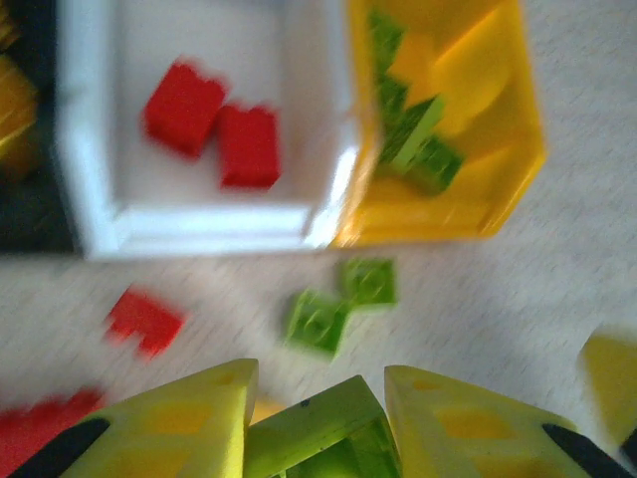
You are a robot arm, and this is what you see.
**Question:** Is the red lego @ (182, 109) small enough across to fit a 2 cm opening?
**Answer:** No

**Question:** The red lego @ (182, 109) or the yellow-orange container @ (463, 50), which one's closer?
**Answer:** red lego

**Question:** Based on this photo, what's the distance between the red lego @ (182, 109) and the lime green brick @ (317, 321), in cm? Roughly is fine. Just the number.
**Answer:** 14

